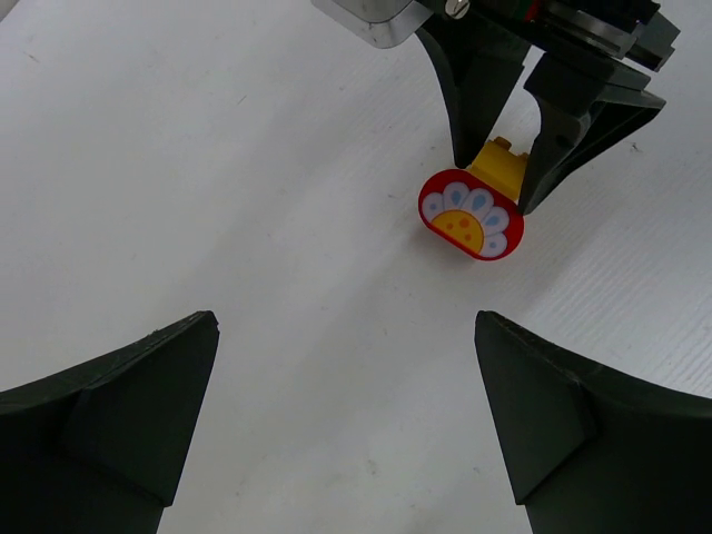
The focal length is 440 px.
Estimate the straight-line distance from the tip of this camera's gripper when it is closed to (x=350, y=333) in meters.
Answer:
0.144

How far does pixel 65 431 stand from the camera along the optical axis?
0.075 metres

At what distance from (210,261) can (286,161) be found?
0.093 metres

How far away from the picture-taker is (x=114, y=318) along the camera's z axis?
1.107 ft

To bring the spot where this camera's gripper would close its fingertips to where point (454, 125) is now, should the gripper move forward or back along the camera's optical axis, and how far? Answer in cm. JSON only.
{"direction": "forward", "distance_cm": 7.4}

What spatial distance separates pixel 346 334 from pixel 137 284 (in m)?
0.173

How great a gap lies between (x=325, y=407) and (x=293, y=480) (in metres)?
0.052

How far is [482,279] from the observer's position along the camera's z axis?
277 millimetres

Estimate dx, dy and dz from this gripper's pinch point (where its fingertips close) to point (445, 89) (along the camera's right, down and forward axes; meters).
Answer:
(0.047, -0.104, 0.057)

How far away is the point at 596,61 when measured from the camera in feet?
0.414

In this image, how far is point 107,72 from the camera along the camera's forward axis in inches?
14.86

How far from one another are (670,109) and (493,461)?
0.241 metres

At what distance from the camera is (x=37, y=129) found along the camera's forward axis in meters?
0.387

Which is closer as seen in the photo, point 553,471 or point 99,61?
point 553,471

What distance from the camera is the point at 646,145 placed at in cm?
26.6

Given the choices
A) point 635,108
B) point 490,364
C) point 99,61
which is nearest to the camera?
point 490,364

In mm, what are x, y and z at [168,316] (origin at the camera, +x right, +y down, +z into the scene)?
(-143, 33, 326)

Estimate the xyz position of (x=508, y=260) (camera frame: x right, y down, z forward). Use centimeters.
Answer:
(9.5, -0.8, 27.5)

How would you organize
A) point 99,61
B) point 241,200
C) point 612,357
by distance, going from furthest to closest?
1. point 99,61
2. point 241,200
3. point 612,357

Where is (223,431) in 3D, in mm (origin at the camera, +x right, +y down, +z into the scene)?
(-95, 110, 302)

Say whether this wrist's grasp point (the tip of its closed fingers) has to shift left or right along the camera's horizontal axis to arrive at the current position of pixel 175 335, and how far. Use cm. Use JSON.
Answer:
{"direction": "left", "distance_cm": 4.5}

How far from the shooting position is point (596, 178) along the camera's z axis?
0.270 meters

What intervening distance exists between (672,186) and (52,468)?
31.6cm

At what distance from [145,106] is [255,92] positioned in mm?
101

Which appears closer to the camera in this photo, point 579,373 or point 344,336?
point 579,373

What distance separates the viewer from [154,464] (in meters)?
0.107

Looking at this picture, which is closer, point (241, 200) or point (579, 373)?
point (579, 373)
